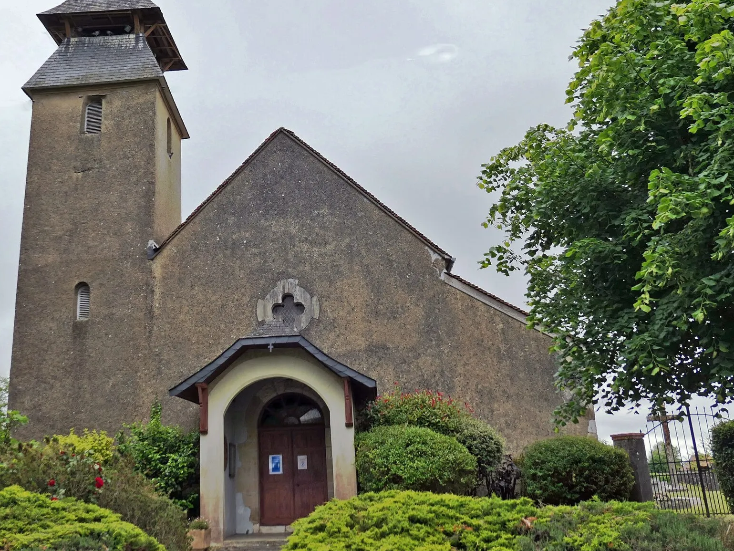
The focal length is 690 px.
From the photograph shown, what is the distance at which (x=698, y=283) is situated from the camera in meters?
7.92

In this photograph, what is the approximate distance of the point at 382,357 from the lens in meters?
16.2

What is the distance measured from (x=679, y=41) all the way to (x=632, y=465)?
8.06 m

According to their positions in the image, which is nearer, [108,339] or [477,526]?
[477,526]

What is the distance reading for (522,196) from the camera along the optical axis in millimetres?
11596

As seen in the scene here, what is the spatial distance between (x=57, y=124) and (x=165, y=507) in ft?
43.4

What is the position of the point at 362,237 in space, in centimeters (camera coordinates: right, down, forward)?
(-12, -97, 1731)

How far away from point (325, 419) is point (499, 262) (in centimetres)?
566

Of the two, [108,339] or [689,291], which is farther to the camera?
[108,339]

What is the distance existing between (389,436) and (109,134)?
12200 mm

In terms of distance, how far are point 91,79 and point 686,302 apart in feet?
57.6

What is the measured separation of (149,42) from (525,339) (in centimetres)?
1595

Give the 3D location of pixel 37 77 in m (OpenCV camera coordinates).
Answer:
(-9.90, -5.97, 19.94)

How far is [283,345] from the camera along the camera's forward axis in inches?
549

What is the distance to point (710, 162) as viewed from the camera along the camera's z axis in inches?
313

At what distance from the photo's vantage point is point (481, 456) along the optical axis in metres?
13.8

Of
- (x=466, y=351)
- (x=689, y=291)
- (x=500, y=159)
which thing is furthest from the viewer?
(x=466, y=351)

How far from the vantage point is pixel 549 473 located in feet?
41.7

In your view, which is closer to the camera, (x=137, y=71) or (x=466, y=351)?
(x=466, y=351)

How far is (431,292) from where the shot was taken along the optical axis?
16.6 metres

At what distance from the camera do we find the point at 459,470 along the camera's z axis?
12.7 m

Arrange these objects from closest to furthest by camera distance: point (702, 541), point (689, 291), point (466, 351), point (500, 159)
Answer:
1. point (702, 541)
2. point (689, 291)
3. point (500, 159)
4. point (466, 351)

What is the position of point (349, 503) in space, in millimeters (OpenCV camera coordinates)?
(-222, 2740, 8354)
